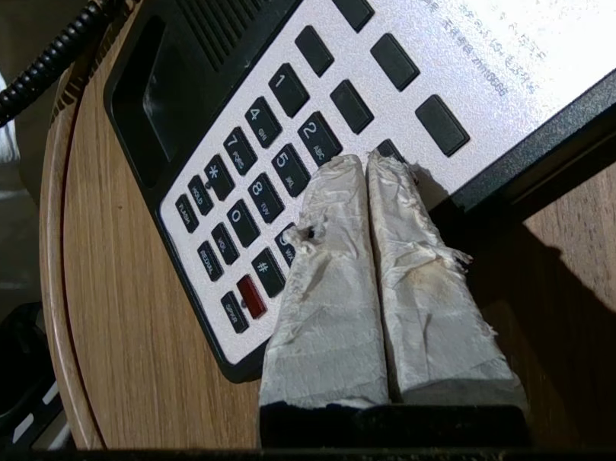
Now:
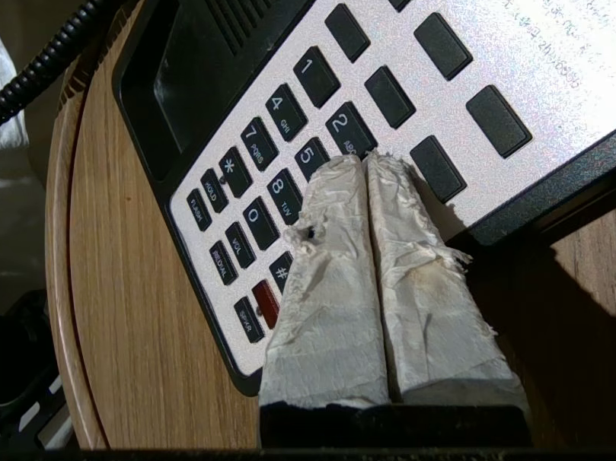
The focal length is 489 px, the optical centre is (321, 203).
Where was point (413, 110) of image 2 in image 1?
[372, 118]
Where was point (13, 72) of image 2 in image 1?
[3, 88]
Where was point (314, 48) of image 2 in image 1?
[286, 64]
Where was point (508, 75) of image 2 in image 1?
[449, 86]
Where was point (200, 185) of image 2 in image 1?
[187, 190]
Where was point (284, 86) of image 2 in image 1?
[260, 99]
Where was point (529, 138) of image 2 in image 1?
[467, 139]
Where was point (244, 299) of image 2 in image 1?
[230, 293]
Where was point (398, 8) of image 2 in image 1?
[357, 29]
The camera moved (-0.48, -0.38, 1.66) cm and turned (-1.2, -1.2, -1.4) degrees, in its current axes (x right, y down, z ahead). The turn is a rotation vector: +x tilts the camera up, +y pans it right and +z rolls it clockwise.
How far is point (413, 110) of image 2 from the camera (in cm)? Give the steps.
In image 1: (372, 118)
Lens distortion: small
Without the rotation = (372, 118) rotated by (1.2, 1.2, 1.4) degrees = (385, 109)
Disparity in x = 385 − 413 = -28 px
Pixels from centre = 385 − 321 = 64 px
Depth = (focal length × move right − pixels from centre × move ahead) / disparity = (489 × (-0.48) − 64 × 1.66) / (-28) = (-234.72 − 106.24) / (-28) = -340.96 / (-28) = 12.2 cm
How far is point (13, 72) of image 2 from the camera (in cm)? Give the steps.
In image 1: (3, 88)
Lens distortion: small
Without the rotation = (3, 88) rotated by (1.2, 1.2, 1.4) degrees = (19, 71)
Disparity in x = 19 − 13 = 6 px, too small to triangulate
Estimated depth ≈ 40.9 cm
